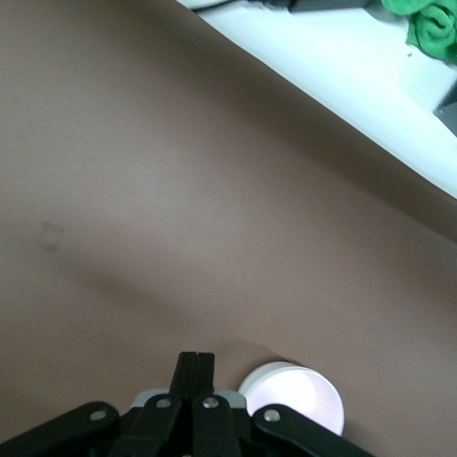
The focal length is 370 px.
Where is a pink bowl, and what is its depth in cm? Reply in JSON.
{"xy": [293, 398], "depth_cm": 42.6}
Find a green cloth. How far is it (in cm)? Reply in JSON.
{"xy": [449, 28], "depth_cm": 43.1}
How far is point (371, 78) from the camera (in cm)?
45.2
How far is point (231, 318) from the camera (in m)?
0.42
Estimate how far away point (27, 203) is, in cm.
37.2
